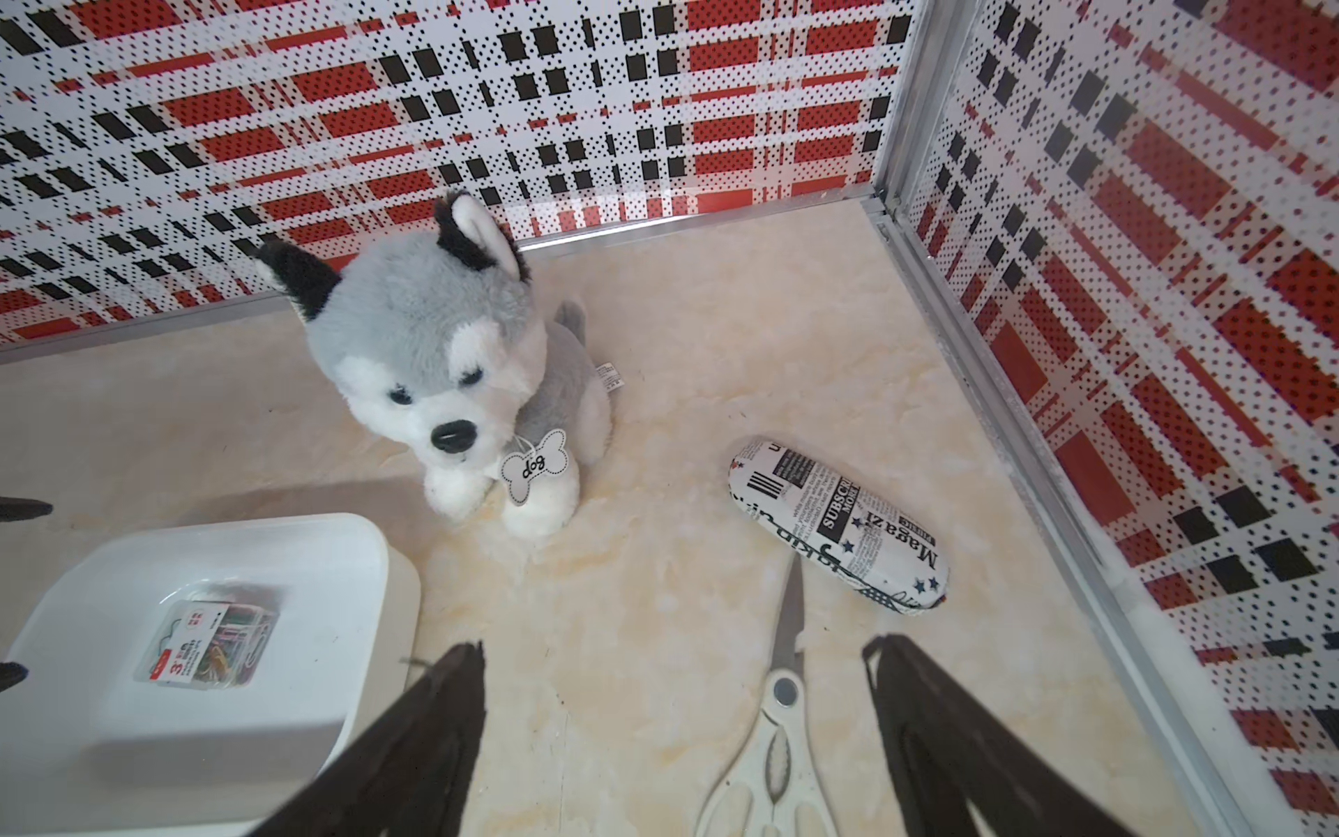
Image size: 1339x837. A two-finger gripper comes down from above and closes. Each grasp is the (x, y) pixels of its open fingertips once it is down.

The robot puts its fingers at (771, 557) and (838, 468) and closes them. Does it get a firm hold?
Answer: Yes

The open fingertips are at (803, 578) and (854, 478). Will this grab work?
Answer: Yes

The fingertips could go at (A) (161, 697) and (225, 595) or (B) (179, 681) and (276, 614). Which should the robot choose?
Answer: A

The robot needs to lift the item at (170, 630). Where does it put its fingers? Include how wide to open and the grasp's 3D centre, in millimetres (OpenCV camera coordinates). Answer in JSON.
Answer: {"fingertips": [[186, 707], [241, 592]], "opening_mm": 72, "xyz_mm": [-342, 163, 348]}

